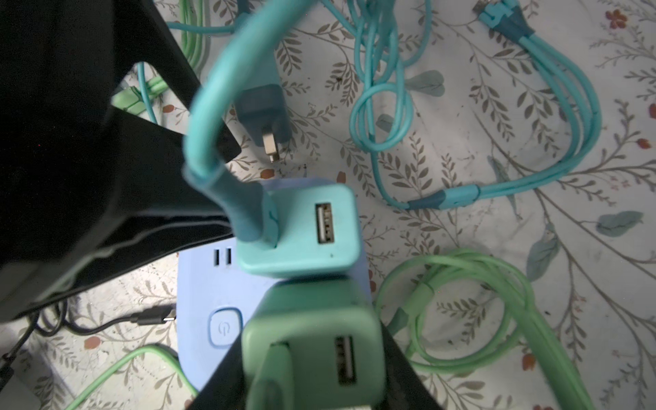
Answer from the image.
[request] Is the distance from the camera to the point at (494, 337) greater than the distance to the point at (174, 62)?
[reply] Yes.
[request] Do you think the point at (265, 110) or the point at (312, 23) is closer to the camera?
[reply] The point at (265, 110).
[request] Estimate the distance between the camera and the point at (564, 245). Answer in centimetres.
[reply] About 14.8 centimetres.
[request] More than 20 centimetres between the camera and the point at (449, 218)?
[reply] No.
